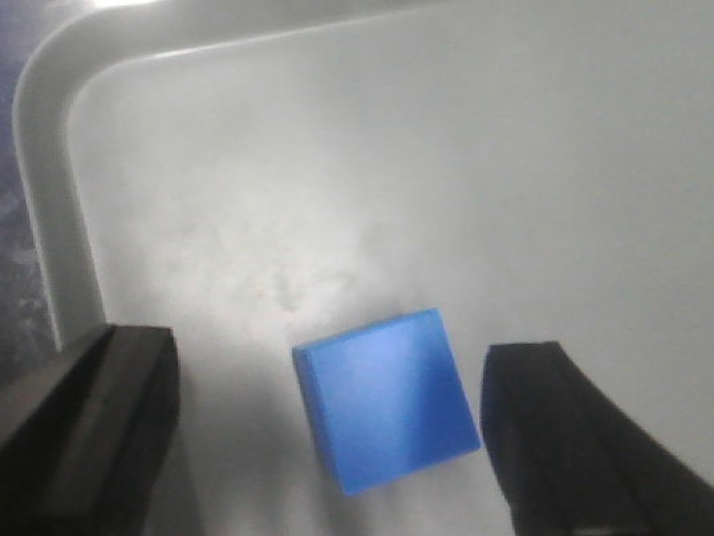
Going straight from the surface at (331,139) to the surface at (209,269) covers 2.2 in.
Along the camera's viewing axis, the surface at (187,96) is 7.8 in out.
The surface at (331,139) sits 8.2 in from the camera.
The estimated depth of the surface at (390,81) from the camera is 8.4 in.
The distance from the camera to the surface at (232,248) is 7.8 in.
The distance between the camera and the surface at (362,89) comes out to 8.3 in.
Measured point to point, the surface at (187,96) and the surface at (232,248) are 2.0 in apart.
The depth of the surface at (279,135) is 8.1 in.
